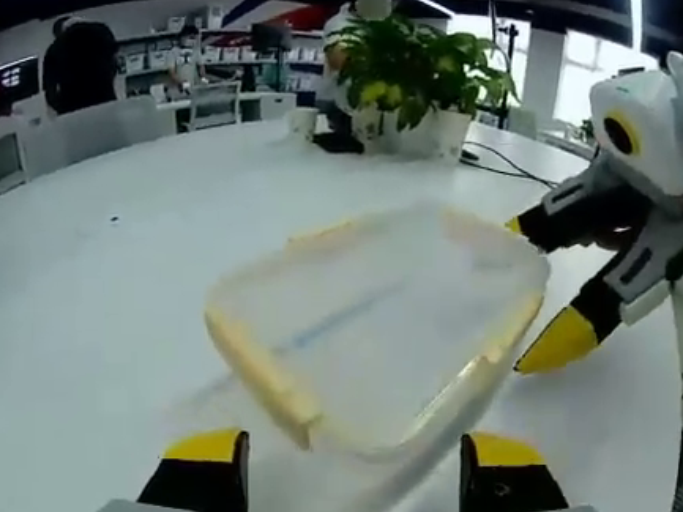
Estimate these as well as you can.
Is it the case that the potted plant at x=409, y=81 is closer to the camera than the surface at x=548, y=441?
no

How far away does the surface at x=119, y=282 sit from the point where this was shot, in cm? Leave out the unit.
24.5

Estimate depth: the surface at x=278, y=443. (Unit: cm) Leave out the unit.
14.2

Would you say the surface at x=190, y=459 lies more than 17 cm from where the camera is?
no

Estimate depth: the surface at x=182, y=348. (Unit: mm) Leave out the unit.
191

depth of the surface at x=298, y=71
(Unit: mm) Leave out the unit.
4988

